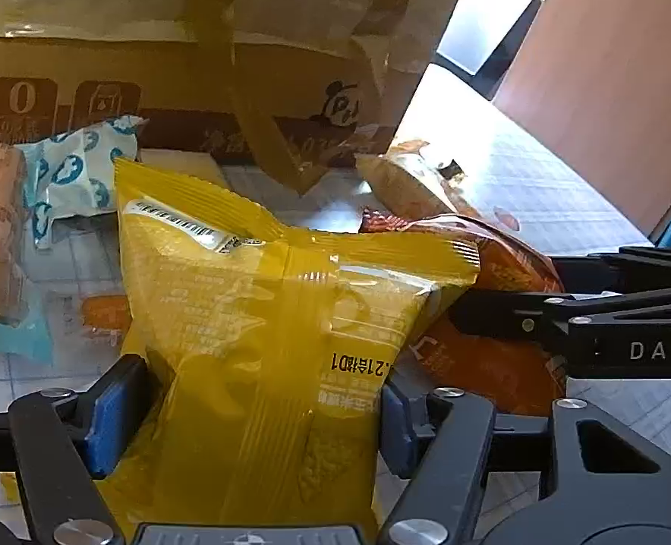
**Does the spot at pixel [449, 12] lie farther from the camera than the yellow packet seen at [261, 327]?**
yes

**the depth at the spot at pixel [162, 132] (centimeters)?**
Estimated at 29.8 cm.

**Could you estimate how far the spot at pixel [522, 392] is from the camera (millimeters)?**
Roughly 218 mm from the viewpoint.

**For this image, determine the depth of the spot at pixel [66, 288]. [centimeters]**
The camera is 22.4 cm from the spot at pixel [66, 288].

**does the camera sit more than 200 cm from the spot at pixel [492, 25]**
no

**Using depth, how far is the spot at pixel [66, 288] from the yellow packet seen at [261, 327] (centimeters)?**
Approximately 13.8 cm.

